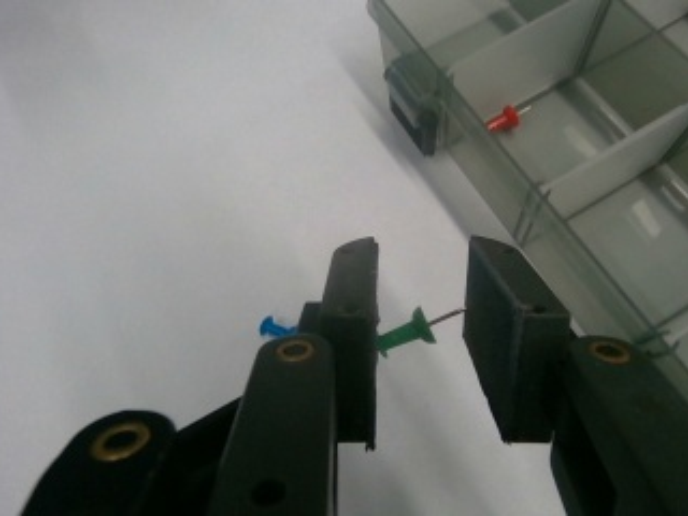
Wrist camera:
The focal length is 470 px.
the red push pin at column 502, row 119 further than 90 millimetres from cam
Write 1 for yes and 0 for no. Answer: 1
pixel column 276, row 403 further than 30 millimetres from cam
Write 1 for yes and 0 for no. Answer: 1
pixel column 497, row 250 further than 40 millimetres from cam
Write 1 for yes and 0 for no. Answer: 1
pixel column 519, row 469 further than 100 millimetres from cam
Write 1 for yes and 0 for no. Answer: 1
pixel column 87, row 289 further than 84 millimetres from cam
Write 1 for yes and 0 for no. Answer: 1
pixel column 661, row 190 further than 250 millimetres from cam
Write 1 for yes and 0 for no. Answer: 0
